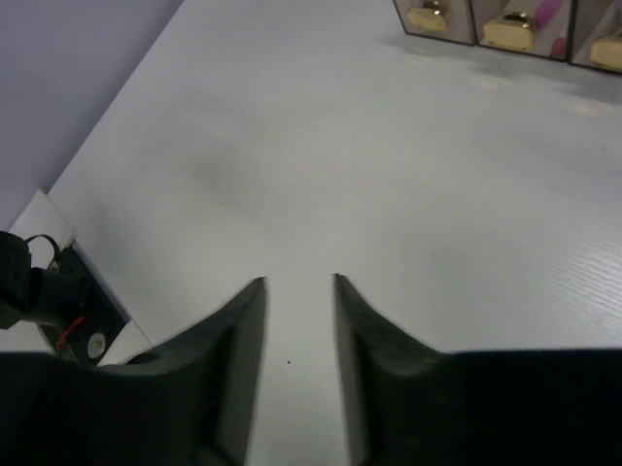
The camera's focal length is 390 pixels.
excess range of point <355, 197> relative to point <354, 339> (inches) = 10
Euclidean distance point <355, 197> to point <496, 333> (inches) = 6
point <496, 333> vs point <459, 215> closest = point <496, 333>
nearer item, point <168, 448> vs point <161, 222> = point <168, 448>
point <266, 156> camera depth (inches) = 17
